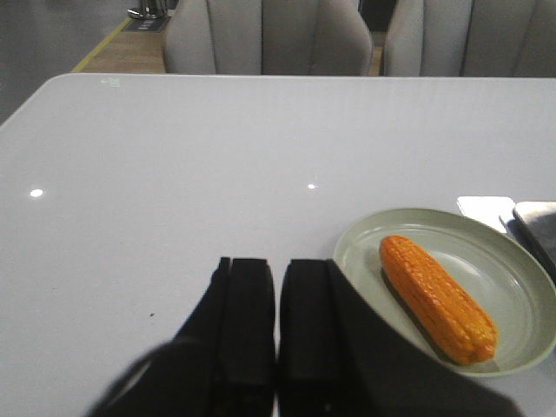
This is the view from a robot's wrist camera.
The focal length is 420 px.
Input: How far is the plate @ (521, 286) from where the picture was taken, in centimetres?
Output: 40.2 cm, roughly.
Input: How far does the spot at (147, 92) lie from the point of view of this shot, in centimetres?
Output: 75.8 cm.
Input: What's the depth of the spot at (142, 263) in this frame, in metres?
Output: The depth is 0.432 m.
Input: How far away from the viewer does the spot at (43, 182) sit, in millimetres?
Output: Roughly 539 mm.
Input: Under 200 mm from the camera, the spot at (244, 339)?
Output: yes
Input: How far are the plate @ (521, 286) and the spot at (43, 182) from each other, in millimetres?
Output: It's about 549 mm.
